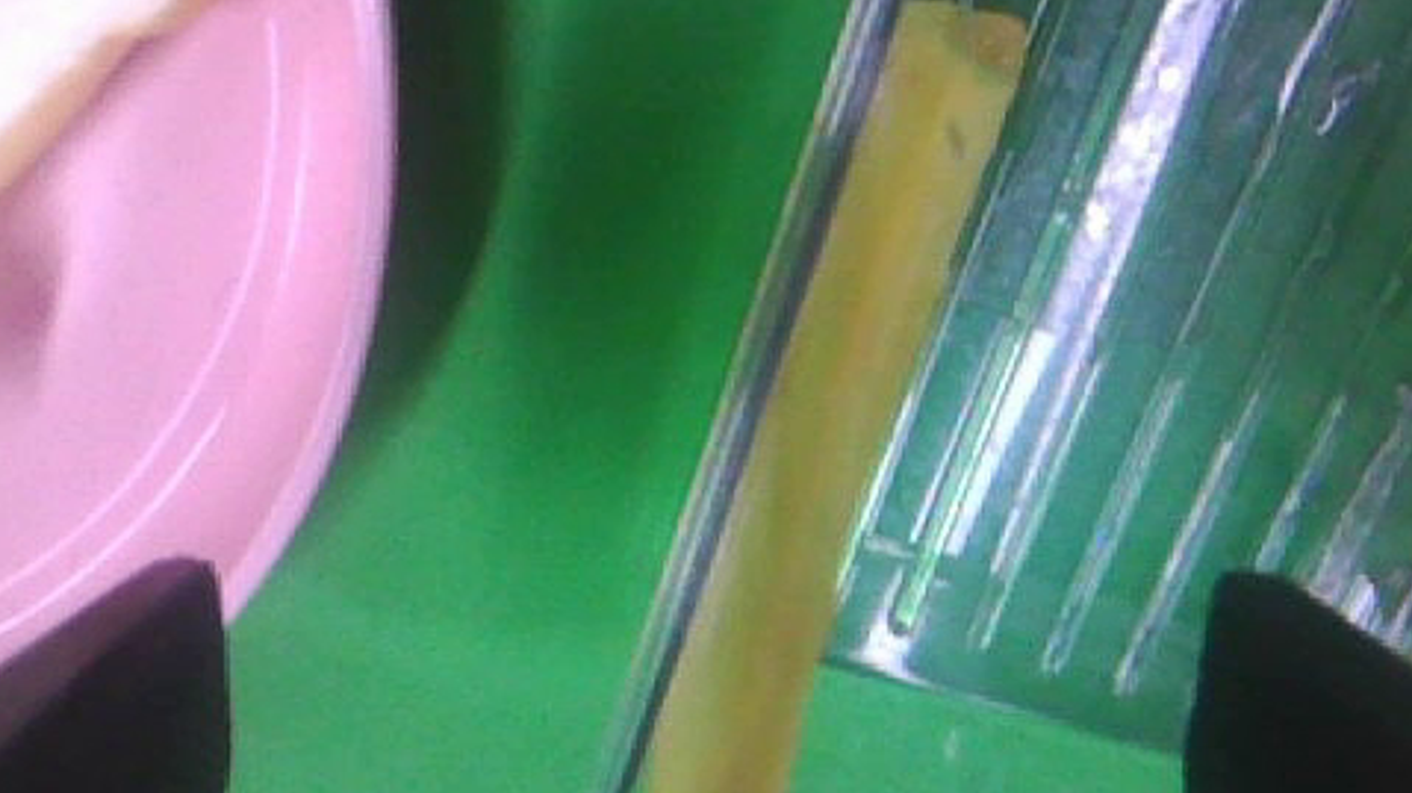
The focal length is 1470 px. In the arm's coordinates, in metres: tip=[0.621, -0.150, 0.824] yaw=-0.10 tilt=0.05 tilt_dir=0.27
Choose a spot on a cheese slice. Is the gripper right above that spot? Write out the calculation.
Cheese slice: pixel (812, 529)
Where the gripper would land: (722, 679)
Error right in the picture: about 0.006 m
Error up in the picture: about 0.016 m
Picture right, in the arm's axes = (cos(yaw), sin(yaw)) = (cos(-0.10), sin(-0.10)) = (0.995, -0.100)
Picture up, in the arm's axes = (-sin(yaw), cos(yaw)) = (0.100, 0.995)
Move = error right * picture right + error up * picture up = 0.006 * (0.995, -0.100) + 0.016 * (0.100, 0.995) = (0.008, 0.015) m
Target = tip + move = (0.621, -0.150) + (0.008, 0.015) = (0.629, -0.135) m
Distance to move = sqrt(0.008^2 + 0.015^2) = 0.017 m
Lined up (within 0.02 m)? 0.017 < 0.02, so yes
